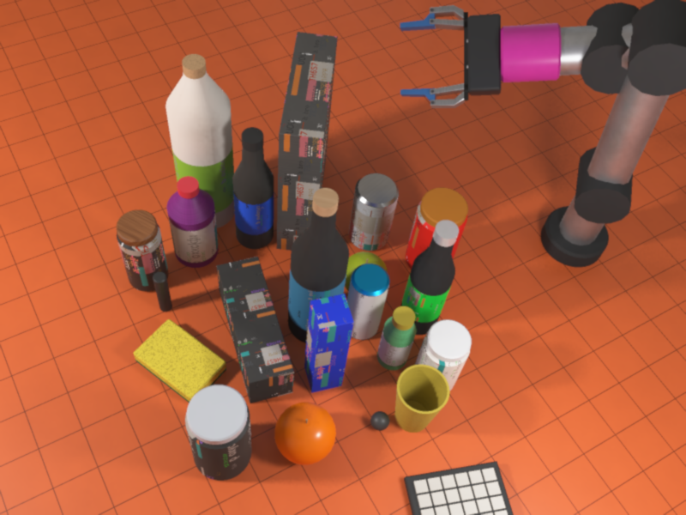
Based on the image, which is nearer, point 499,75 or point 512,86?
point 499,75

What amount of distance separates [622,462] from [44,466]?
78.2 centimetres

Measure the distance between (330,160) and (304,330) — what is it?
36.0 cm

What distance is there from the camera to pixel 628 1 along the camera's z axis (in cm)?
164.8

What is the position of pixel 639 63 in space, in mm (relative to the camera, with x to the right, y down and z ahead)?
(353, -231, 914)

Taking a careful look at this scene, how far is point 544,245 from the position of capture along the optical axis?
1.256 meters

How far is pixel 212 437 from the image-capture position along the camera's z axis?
892mm

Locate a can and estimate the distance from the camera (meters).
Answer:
(367, 299), 1.039 meters

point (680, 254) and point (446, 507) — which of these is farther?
point (680, 254)

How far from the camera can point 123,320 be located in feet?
3.697

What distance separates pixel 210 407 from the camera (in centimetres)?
91.2

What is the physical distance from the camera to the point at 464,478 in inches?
40.16

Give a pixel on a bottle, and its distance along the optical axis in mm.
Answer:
[316, 263], 965 mm

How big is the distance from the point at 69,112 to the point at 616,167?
2.995 feet

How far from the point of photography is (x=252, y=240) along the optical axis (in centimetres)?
119.6

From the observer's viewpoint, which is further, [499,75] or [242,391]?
[242,391]

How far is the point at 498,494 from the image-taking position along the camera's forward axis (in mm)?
1015

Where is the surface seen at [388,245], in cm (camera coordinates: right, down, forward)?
(7.3, -2.0, 124.1)

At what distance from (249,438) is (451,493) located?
27.6 cm
